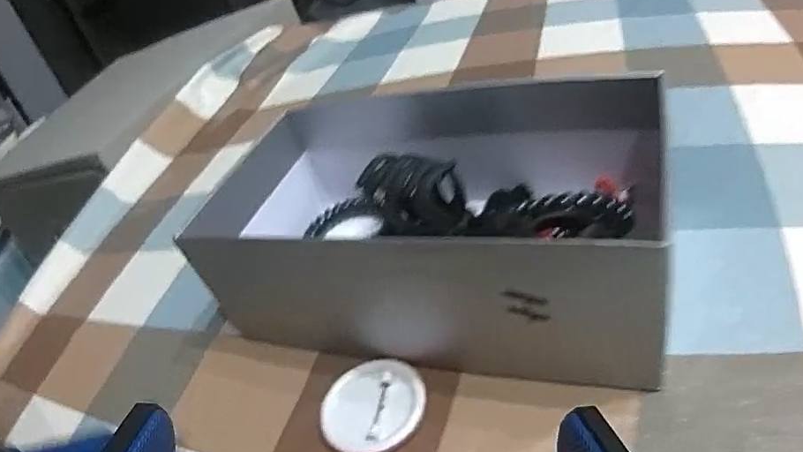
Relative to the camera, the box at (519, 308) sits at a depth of 16 centimeters.
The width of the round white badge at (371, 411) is 4 centimeters.
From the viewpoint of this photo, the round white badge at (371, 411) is 19 centimeters away.
